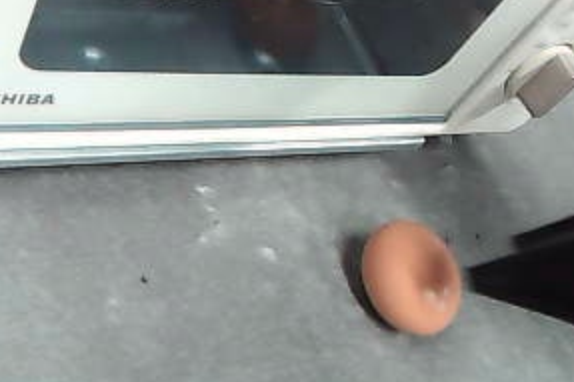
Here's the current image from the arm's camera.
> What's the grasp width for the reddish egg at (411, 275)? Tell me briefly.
Looks like 51 mm.
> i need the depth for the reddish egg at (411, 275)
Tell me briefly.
The reddish egg at (411, 275) sits about 443 mm away.
